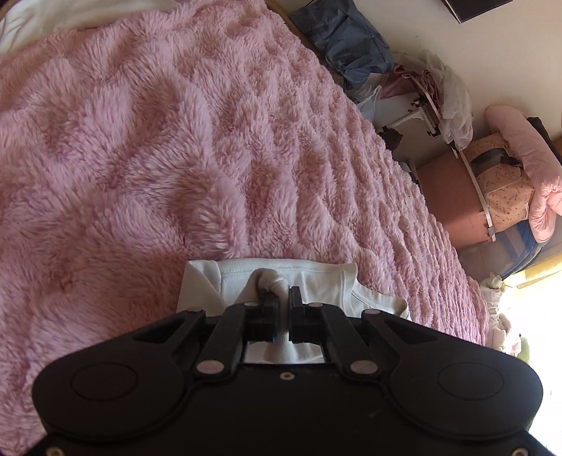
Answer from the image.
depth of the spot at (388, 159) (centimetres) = 74.4
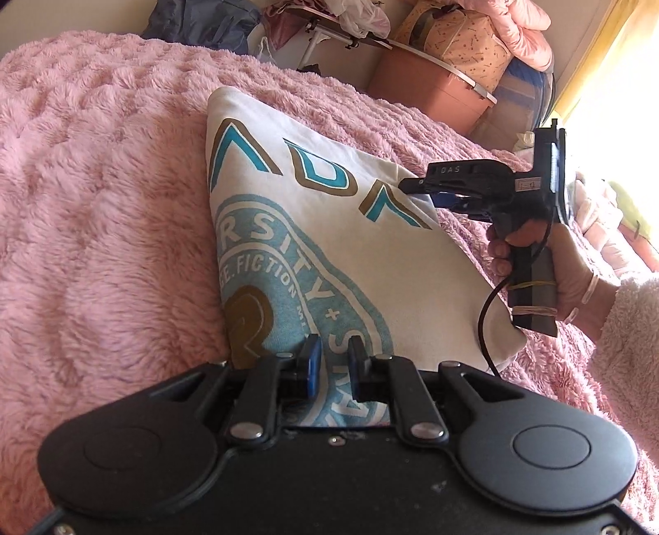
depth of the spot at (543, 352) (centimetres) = 26.2
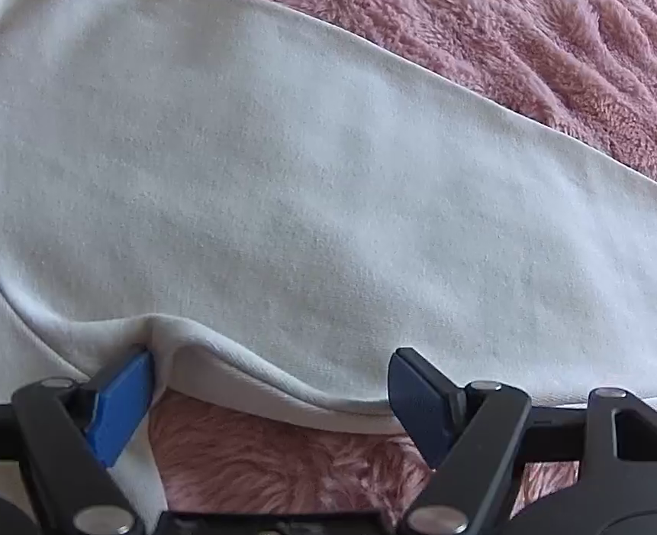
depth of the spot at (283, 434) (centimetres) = 15.5
